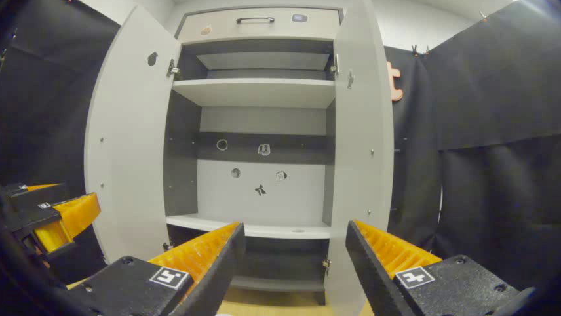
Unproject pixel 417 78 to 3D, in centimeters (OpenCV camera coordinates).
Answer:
(87.7, -56.8, 104.7)

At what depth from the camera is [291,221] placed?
78.5cm

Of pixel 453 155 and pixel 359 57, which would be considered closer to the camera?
pixel 359 57

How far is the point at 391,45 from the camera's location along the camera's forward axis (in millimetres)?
1098

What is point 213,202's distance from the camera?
802 mm

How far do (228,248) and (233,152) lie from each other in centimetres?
71.5

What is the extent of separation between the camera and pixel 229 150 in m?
0.809

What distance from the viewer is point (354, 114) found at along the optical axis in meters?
0.368

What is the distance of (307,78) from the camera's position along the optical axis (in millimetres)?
774

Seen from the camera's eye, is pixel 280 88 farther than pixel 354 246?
Yes

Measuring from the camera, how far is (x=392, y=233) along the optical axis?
1.003 meters

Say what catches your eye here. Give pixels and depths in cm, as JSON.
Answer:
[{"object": "tall grey two-door shoe cabinet", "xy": [257, 92], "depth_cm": 62.4}]

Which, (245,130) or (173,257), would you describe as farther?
(245,130)

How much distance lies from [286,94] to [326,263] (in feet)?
1.900

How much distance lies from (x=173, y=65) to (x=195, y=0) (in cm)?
175.1

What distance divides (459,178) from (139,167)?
52.83 inches

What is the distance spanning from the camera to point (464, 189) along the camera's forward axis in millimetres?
763

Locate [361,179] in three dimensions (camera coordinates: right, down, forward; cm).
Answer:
(13.1, 4.2, 32.3)
